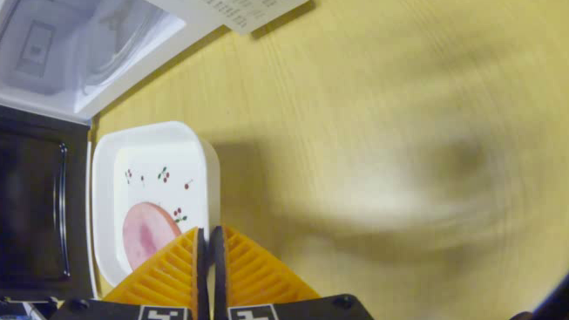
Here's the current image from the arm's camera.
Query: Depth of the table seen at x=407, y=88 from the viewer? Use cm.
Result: 18.4
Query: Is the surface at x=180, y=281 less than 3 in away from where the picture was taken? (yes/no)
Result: No.
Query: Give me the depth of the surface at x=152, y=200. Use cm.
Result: 19.3
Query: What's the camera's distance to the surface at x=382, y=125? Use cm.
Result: 19.2
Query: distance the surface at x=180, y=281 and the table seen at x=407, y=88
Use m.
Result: 0.190
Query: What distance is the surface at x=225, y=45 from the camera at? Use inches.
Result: 10.5
